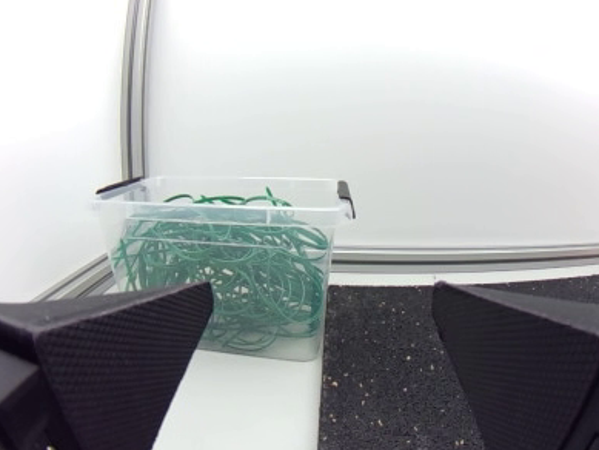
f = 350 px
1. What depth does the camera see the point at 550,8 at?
0.472 metres
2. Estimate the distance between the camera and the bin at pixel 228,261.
0.328 metres
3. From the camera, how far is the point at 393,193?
0.614 metres
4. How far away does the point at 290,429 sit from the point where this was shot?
0.266 metres
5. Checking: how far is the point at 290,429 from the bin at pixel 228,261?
0.165 metres
